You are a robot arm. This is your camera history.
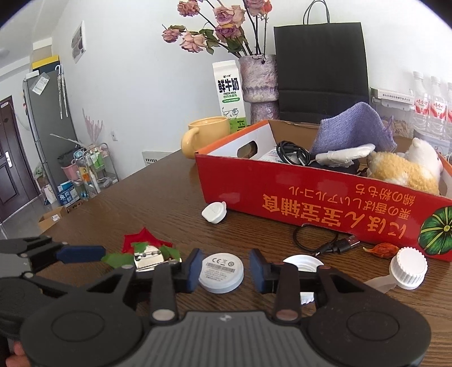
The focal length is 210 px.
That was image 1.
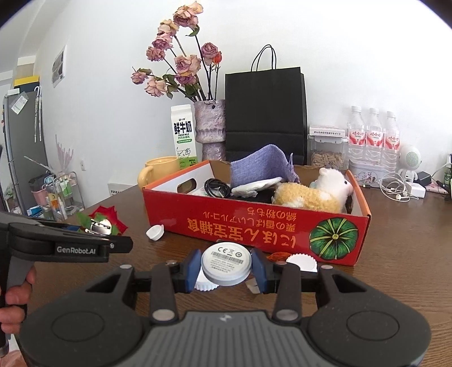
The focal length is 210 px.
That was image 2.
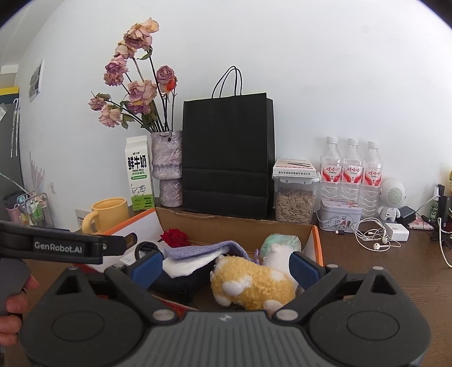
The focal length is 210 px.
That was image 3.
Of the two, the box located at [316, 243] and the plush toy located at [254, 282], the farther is the box.
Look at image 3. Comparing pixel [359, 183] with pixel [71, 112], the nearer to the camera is pixel [359, 183].
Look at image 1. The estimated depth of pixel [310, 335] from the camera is 2 inches.
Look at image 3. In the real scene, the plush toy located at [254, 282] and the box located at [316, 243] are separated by 5 inches, point to point.
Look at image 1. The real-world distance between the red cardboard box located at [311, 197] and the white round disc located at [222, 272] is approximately 4 inches.
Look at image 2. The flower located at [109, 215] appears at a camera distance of 8 inches.
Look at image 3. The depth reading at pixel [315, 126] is 21 inches.
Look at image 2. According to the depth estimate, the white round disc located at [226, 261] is 5 inches from the camera.
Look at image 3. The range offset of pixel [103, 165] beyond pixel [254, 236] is 20 inches.
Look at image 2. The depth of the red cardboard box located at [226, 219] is 11 inches.
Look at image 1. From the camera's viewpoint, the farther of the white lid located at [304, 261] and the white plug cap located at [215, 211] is the white plug cap.
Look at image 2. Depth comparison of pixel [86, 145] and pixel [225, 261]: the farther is pixel [86, 145].
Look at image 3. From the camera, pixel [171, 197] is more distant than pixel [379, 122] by 8 inches.
